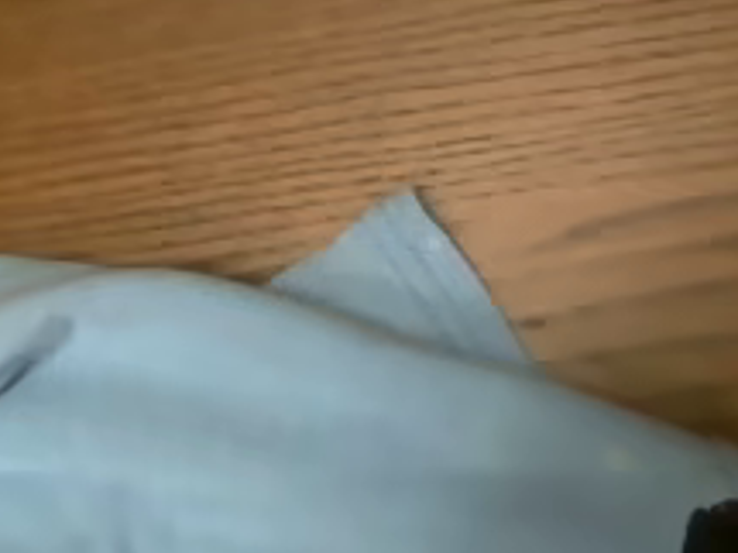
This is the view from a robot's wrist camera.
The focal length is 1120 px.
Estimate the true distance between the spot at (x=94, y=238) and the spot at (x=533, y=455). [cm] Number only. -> 12.6
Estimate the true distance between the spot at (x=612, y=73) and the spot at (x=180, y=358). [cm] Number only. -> 13.1
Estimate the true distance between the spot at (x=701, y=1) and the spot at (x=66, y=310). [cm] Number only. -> 18.1
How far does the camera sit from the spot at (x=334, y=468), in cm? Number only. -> 28.4
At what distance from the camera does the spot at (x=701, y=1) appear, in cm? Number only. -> 27.3
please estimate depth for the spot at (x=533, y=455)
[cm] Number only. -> 27.6
